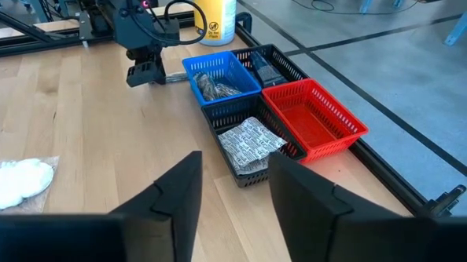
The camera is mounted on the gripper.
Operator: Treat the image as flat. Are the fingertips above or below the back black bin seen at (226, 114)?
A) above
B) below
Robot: B
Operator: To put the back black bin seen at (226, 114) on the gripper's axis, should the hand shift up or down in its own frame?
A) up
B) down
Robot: B
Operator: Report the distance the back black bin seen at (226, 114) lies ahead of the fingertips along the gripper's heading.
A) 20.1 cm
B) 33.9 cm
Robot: B
